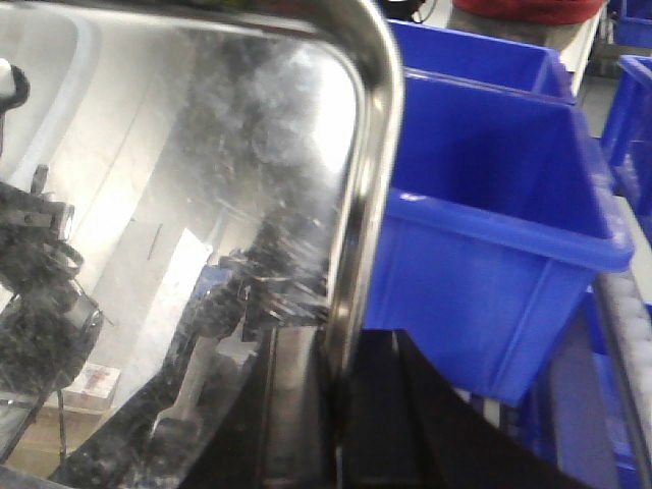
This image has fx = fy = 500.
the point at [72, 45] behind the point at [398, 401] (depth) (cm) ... 7.9
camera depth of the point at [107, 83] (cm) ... 17.4
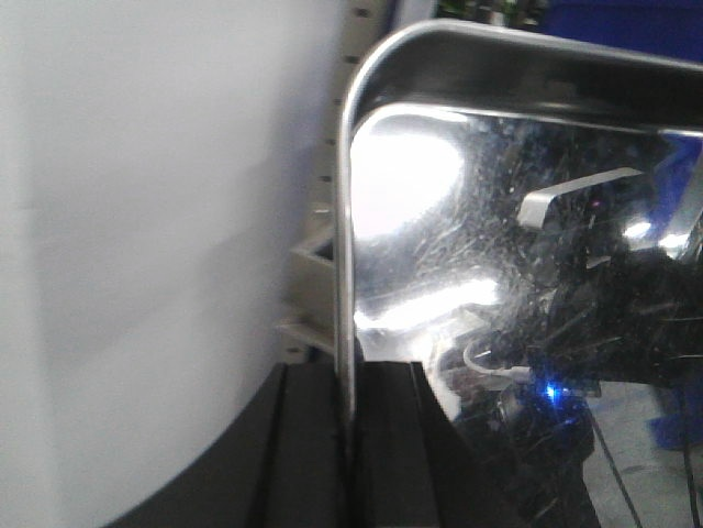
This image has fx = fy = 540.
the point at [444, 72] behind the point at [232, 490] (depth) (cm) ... 8.5
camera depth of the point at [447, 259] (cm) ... 17.5
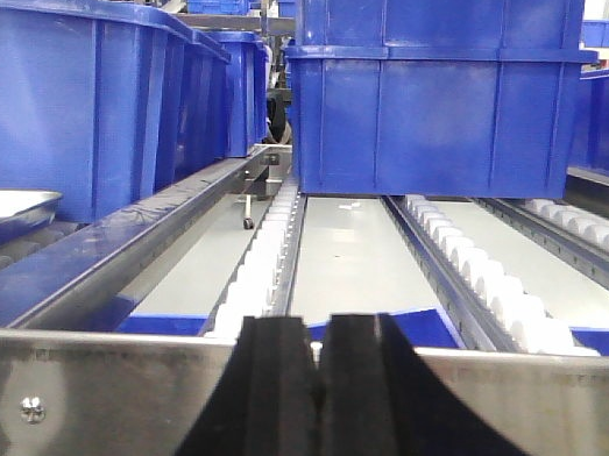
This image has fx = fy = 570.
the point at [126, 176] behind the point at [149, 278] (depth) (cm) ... 8.0
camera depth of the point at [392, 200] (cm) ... 71.0
